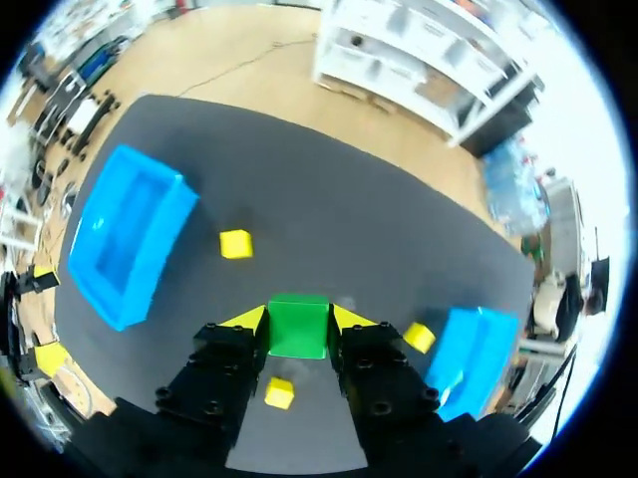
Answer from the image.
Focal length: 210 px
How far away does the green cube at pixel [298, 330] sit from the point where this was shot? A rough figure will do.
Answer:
10 centimetres
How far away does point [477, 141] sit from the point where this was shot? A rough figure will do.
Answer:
109 centimetres
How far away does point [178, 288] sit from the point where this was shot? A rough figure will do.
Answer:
25 centimetres
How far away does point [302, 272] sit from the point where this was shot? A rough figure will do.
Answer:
27 centimetres
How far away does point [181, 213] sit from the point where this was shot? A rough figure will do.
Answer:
25 centimetres
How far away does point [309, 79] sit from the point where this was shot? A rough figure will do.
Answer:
121 centimetres
